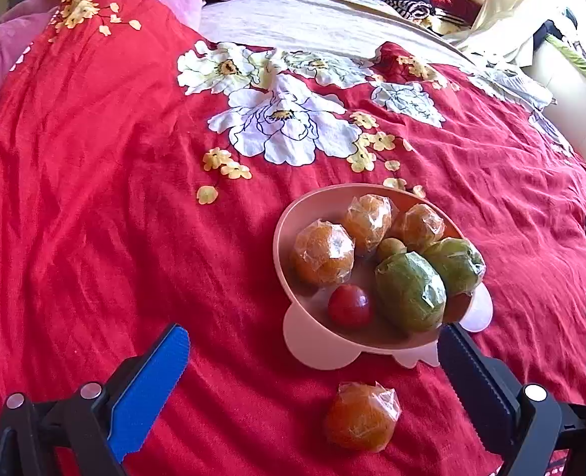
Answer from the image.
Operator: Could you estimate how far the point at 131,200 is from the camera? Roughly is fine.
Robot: 9 in
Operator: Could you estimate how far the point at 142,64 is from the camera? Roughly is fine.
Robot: 10 in
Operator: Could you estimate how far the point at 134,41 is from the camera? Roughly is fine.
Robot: 10 in
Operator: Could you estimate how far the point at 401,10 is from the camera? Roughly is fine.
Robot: 46 in
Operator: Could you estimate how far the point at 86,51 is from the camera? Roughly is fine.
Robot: 8 in
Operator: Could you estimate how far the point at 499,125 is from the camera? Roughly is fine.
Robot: 15 in
